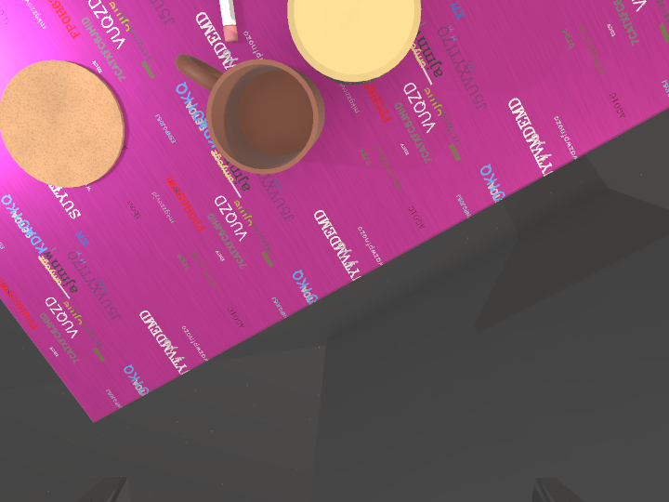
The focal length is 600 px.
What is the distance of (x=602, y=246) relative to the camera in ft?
3.646

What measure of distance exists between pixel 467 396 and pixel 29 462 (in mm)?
1272

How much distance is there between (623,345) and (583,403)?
0.394 ft

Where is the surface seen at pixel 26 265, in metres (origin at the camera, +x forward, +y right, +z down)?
(0.485, -0.250, 0.012)

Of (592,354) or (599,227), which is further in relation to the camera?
(599,227)

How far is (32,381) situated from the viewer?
1.529m

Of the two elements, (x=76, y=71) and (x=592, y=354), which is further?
(x=592, y=354)

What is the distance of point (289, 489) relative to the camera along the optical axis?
1.588m

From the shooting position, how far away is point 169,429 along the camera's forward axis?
5.095 feet

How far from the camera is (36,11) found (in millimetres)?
435

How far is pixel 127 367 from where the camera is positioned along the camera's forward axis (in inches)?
19.89

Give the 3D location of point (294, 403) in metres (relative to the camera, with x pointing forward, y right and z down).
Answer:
(1.524, -0.103, 0.390)

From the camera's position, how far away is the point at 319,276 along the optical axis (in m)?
0.480

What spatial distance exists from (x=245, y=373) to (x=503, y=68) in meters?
1.209

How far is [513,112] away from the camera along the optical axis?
443mm

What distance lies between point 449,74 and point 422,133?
46 mm

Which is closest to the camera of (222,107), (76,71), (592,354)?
(222,107)
